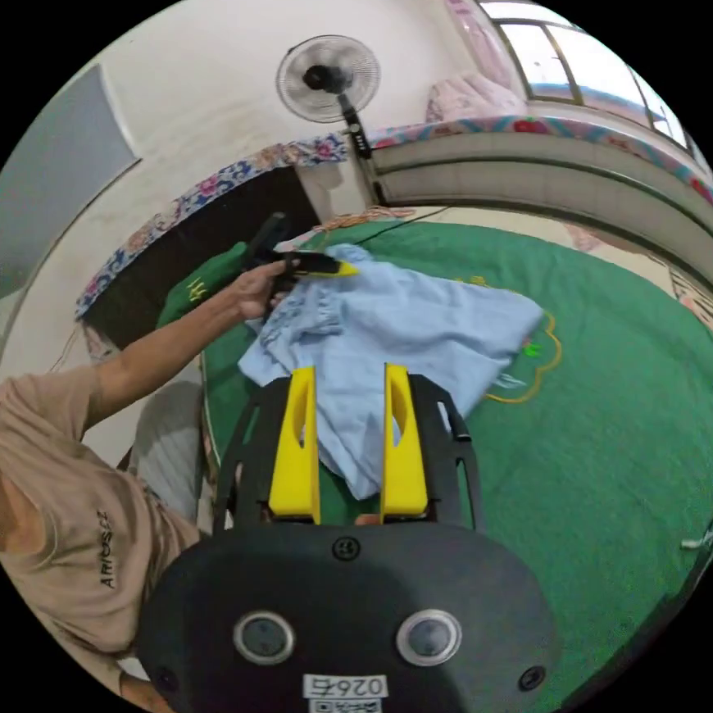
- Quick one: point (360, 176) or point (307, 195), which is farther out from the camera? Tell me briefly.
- Between point (307, 195) and point (360, 176), the object deeper in the scene is point (360, 176).
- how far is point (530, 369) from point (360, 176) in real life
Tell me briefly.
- Measured in 3D, the distance from point (360, 176) to point (530, 369) is 192.7 cm.
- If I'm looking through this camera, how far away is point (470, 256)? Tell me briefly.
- Measured from the camera, point (470, 256) is 52.8 cm away.
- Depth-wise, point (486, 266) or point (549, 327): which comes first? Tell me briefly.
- Looking at point (486, 266) and point (549, 327), what sits nearer the lens is point (549, 327).
